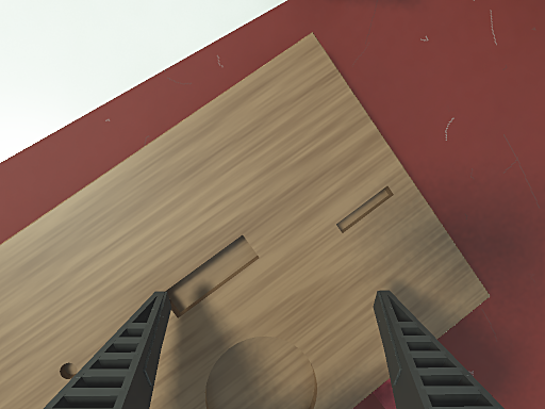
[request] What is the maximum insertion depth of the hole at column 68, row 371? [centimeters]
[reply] About 0.4 cm
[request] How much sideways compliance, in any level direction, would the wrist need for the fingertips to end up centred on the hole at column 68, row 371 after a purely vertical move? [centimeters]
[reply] About 8.8 cm
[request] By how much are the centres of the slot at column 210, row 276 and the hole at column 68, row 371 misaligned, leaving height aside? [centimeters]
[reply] About 6.9 cm
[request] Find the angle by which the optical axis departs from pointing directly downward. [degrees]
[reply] About 7°
